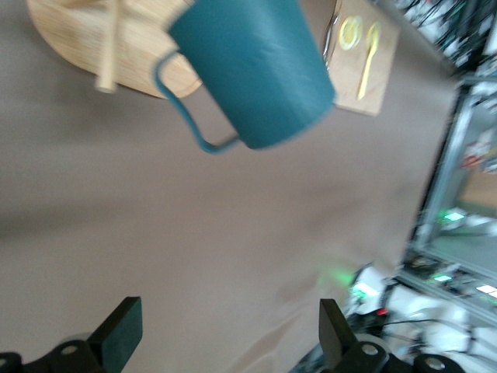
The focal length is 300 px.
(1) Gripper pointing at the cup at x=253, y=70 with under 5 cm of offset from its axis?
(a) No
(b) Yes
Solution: (a) No
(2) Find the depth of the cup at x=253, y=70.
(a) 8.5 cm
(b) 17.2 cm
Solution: (b) 17.2 cm
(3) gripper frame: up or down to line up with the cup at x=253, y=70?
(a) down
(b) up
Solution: (b) up
